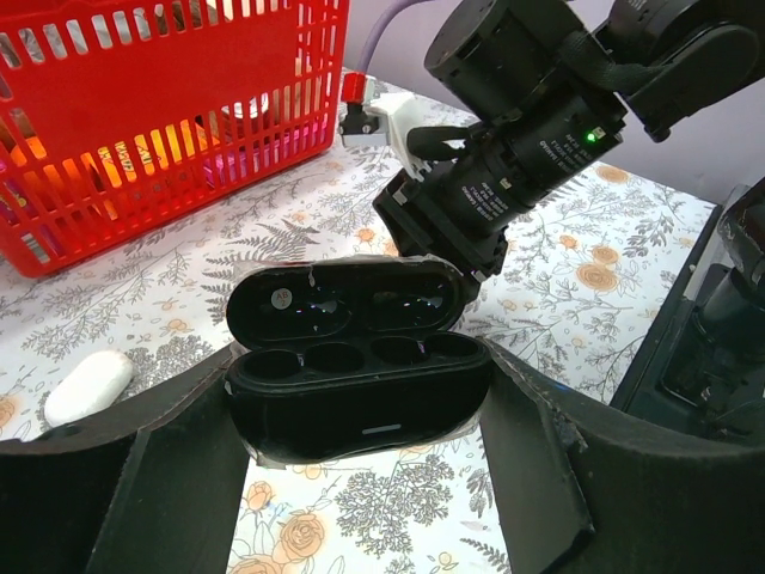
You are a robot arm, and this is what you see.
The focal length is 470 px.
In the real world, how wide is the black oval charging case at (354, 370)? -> approx. 6.6 cm
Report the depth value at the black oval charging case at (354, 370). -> approx. 11.4 cm
